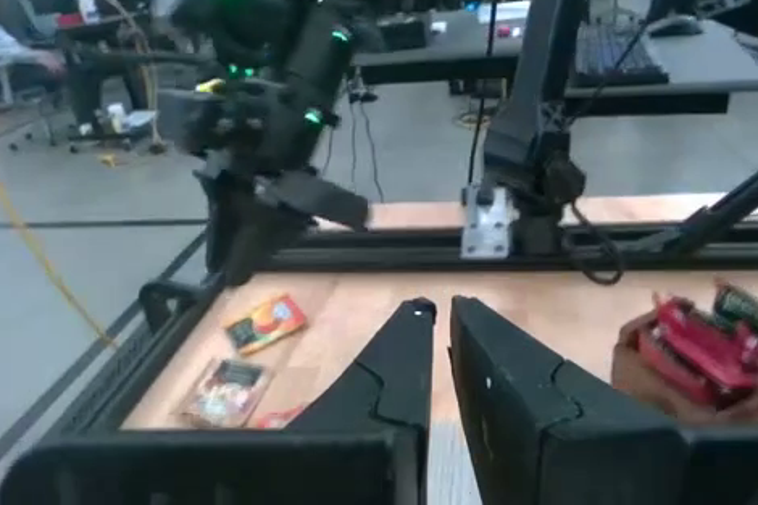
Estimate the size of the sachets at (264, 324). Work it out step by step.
Actual span ≈ 7.5 cm
Edges: (230, 341), (297, 308)
Span in the image = √((297 − 230)² + (341 − 308)²) = 75 px
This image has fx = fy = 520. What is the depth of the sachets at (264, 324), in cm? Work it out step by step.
Depth = focal length × actual span / span in the image = 520 × 7.5 / 75 = 52.0 cm
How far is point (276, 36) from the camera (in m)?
0.336
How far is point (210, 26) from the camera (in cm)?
31.4
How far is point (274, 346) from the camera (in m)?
0.519
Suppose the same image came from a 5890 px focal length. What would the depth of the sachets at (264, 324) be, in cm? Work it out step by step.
Depth = focal length × actual span / span in the image = 5890 × 7.5 / 75 = 589.0 cm
